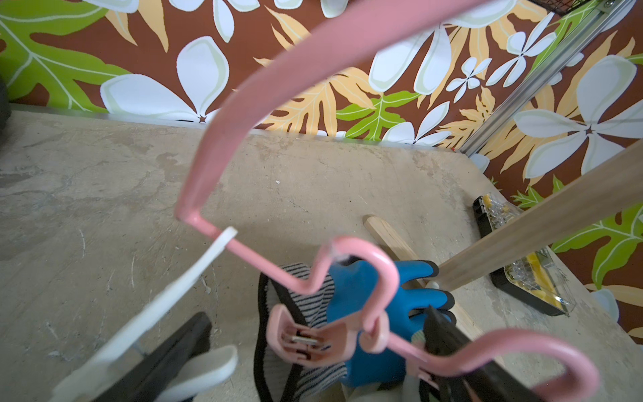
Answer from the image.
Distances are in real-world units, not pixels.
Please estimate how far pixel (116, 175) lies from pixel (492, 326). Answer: 0.490 metres
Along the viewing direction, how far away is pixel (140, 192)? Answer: 0.238 metres
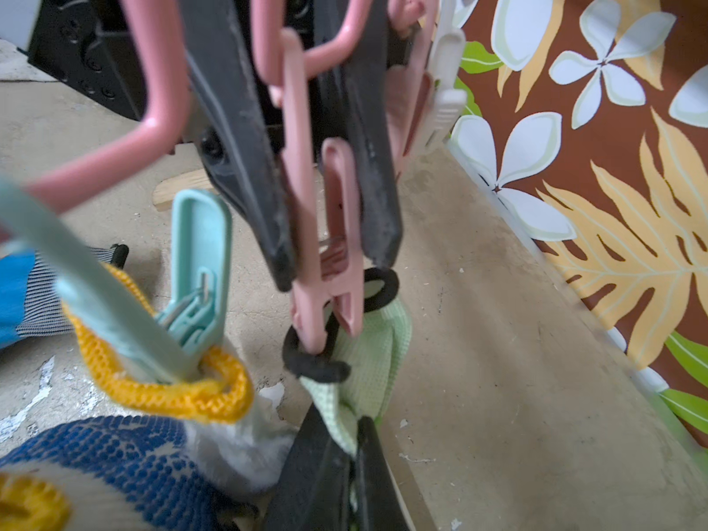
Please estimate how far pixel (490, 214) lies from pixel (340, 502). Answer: 0.377 metres
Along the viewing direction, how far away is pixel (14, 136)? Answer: 0.337 metres
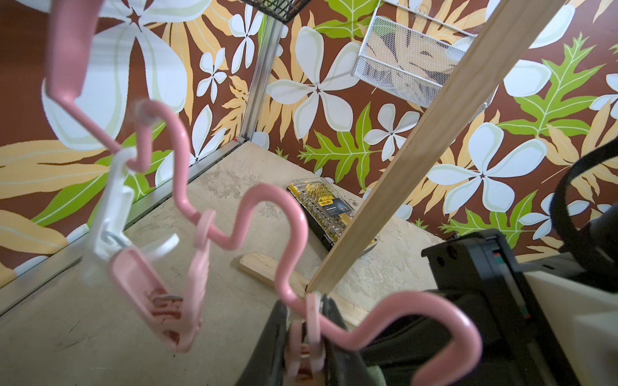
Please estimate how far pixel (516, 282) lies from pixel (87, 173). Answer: 0.384 metres
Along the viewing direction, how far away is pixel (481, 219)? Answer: 0.658 metres
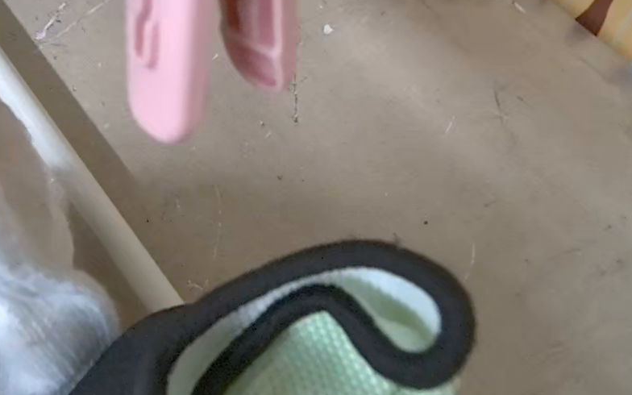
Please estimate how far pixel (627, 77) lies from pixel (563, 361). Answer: 0.173 metres
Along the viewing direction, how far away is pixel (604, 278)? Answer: 0.273 metres
